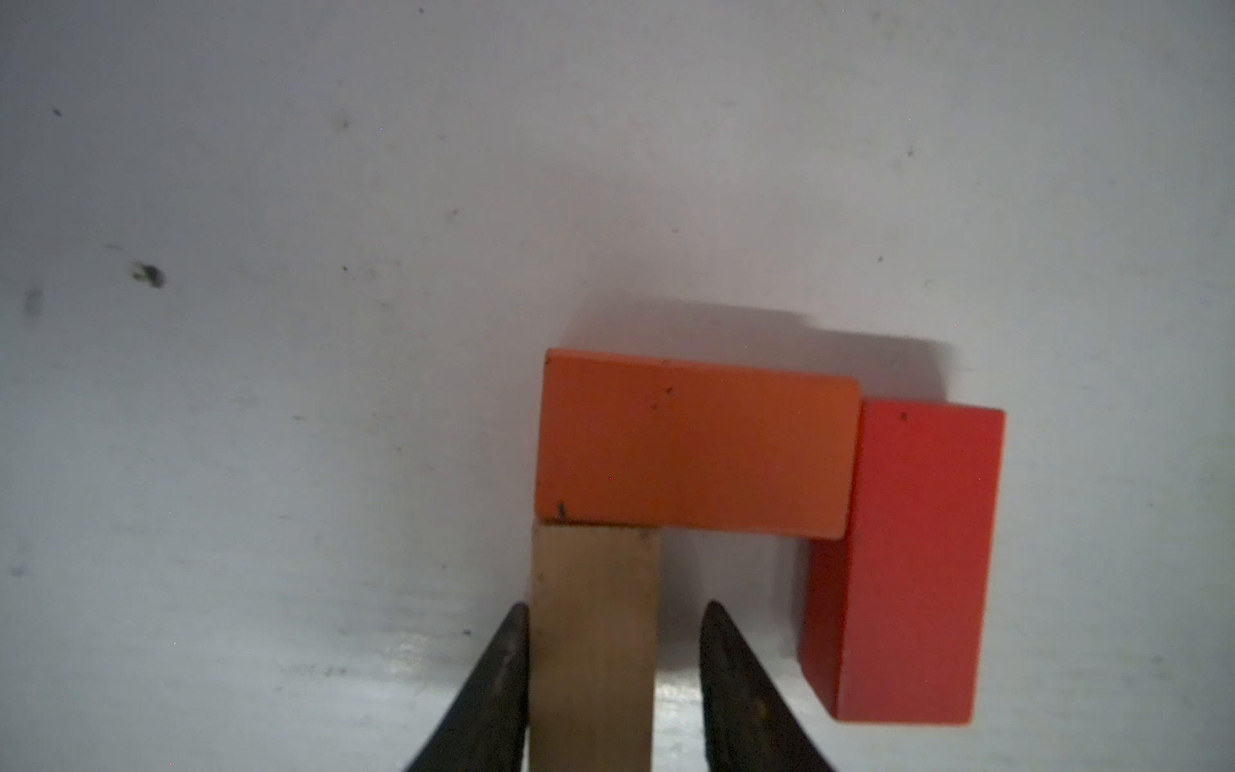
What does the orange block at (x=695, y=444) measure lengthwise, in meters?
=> 0.057
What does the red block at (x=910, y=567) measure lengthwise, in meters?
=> 0.058
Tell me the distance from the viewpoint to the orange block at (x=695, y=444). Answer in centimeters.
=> 7.8
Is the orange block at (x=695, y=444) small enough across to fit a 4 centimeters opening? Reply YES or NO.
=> YES
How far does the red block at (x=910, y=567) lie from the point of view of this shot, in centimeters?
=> 8.1
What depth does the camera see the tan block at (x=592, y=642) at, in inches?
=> 3.2
